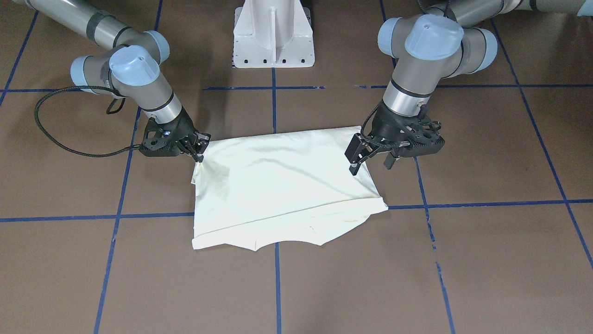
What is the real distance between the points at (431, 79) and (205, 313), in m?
0.670
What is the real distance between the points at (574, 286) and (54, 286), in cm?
124.2
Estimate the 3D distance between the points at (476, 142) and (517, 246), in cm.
31.0
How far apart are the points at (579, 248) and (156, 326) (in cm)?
105.8
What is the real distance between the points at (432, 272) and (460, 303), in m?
0.089
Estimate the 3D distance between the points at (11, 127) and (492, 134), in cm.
138.9
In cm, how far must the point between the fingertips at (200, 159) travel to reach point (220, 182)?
9.3
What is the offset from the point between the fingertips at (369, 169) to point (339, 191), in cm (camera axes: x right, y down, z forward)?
-5.0, 5.9, 13.3
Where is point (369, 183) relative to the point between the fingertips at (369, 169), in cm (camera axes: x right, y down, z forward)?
3.1, 3.8, 14.8
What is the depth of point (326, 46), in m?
1.078
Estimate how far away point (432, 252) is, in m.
0.809
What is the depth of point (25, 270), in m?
0.750
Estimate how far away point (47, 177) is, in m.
0.846
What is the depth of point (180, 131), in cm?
72.4
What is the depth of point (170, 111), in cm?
67.5
